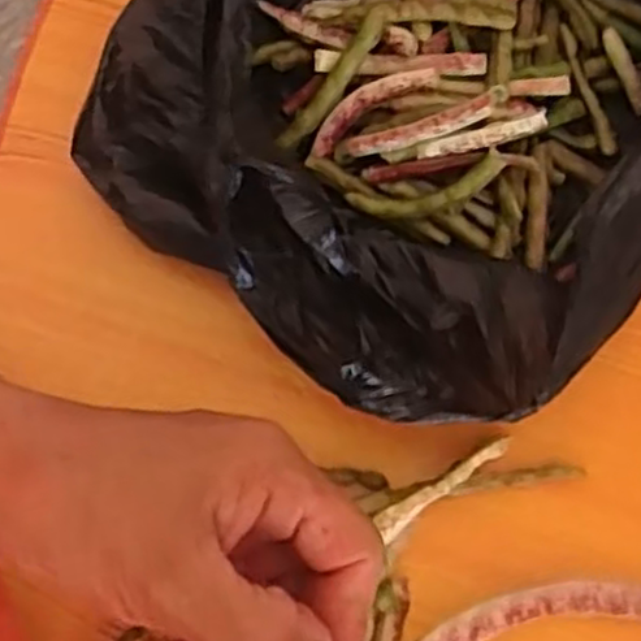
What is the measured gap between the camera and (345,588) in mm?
262

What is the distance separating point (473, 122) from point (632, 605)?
185 millimetres

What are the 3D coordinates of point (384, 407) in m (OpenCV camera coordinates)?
(0.021, 0.029, 0.323)

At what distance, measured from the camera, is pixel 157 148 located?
366mm

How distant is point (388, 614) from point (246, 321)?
0.406ft

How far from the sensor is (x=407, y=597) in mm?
350

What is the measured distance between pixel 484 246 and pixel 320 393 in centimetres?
9.0

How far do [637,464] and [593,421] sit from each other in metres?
0.02

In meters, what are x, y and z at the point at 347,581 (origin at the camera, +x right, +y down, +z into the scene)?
(0.007, 0.069, 0.262)

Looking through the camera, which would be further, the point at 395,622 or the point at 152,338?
the point at 152,338

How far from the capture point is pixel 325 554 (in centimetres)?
26.2

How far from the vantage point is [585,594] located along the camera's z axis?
349 millimetres

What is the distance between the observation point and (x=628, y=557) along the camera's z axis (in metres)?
0.36

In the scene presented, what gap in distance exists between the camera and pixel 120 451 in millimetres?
247

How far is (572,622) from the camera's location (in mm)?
353

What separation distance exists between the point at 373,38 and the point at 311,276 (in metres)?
0.11

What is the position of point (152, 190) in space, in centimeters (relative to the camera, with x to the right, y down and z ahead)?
(-6.7, -5.2, 36.7)

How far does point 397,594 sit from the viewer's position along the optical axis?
34.8 centimetres

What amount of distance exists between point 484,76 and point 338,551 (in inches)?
8.10
